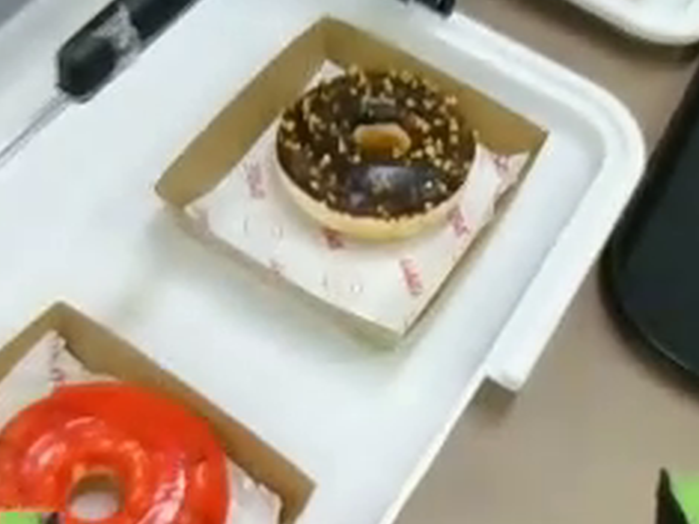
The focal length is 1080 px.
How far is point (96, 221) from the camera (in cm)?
48.6
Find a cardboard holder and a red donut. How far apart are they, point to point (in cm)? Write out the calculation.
Cardboard holder: pixel (334, 43), depth ~ 54.4 cm
Red donut: pixel (129, 439), depth ~ 38.9 cm
Gap across the image ~ 18.5 cm
Depth gap = 54.4 - 38.9 = 15.5 cm
Total distance = sqrt(gap across the image**2 + depth gap**2) = sqrt(18.5**2 + 15.5**2) = 24.1 cm
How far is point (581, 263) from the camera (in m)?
0.478
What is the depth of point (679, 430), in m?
0.455
